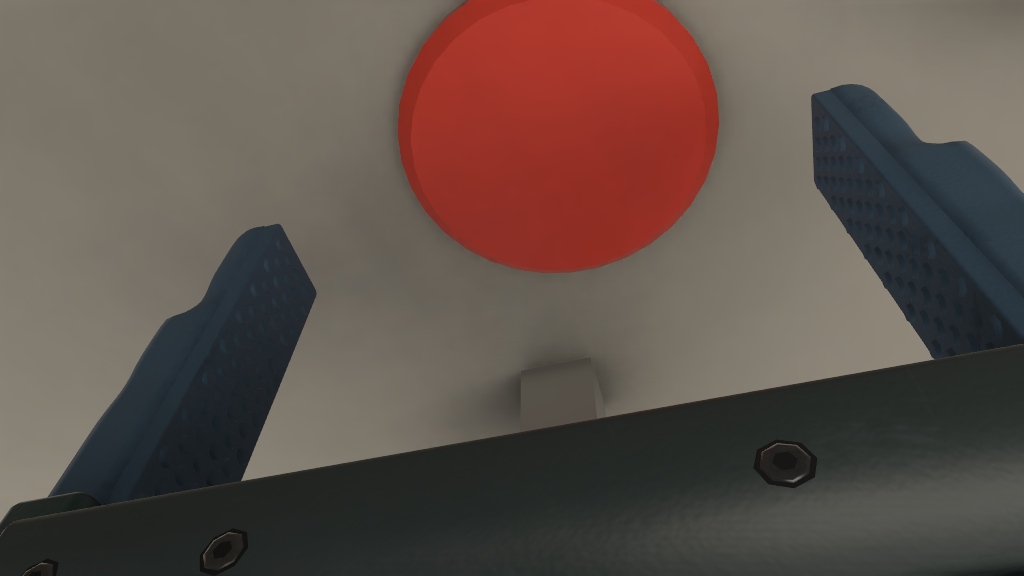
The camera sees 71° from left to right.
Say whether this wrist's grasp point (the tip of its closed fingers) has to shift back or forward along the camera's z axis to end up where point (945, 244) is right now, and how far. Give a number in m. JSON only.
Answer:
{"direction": "back", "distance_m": 0.059}

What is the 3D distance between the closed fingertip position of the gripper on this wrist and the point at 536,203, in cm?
4.4

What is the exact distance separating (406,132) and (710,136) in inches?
3.08

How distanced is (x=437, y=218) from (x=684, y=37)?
3.13 inches

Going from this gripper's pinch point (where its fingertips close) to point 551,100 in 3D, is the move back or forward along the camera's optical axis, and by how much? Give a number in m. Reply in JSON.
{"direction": "forward", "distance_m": 0.027}

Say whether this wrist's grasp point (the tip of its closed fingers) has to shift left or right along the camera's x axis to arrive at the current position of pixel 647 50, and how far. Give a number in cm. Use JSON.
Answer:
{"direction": "right", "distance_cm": 2.6}

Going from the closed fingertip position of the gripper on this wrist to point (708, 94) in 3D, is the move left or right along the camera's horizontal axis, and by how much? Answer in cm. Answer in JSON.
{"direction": "right", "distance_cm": 4.3}

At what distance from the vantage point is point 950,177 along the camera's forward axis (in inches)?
4.01

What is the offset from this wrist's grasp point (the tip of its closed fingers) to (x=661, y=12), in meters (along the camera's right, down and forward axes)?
(0.029, -0.047, 0.017)

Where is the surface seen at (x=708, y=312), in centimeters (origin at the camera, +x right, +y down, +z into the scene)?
(6.2, 0.8, 22.7)

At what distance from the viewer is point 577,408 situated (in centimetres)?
22.2

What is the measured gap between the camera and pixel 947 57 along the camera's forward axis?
17.8 centimetres

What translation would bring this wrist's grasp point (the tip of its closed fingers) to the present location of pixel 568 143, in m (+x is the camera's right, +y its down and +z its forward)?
(0.009, -0.019, 0.033)

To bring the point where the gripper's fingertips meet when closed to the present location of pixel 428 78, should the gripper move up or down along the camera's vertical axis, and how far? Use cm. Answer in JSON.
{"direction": "up", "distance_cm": 3.3}

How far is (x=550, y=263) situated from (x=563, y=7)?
7.1cm

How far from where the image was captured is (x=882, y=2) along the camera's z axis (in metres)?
0.171

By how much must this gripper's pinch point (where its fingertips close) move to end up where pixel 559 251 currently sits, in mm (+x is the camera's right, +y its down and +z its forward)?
(8, 8, 53)

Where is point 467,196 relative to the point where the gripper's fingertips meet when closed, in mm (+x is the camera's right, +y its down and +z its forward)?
(-18, -7, 43)

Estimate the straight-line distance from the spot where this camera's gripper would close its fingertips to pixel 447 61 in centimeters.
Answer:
4.7

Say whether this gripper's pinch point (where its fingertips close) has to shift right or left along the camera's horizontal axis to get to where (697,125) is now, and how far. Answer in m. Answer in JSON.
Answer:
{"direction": "right", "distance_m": 0.041}
